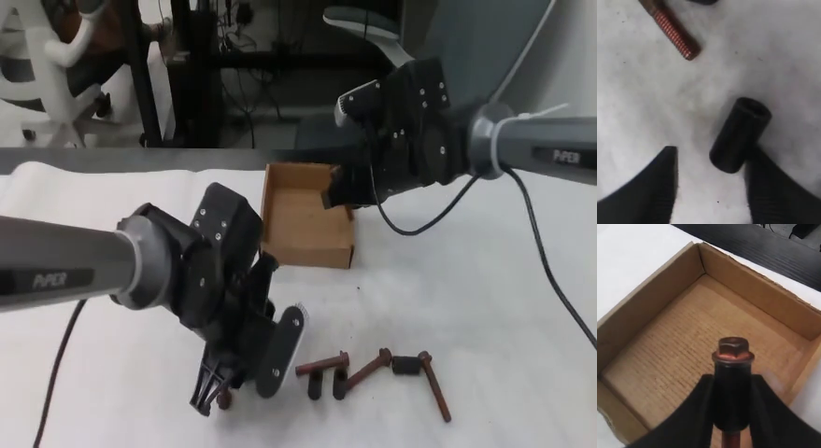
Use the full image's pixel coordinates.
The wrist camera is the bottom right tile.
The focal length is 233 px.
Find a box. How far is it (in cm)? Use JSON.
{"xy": [765, 295], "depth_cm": 21.9}
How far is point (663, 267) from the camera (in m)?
0.23
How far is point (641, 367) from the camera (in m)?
0.22
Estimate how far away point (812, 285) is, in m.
0.26
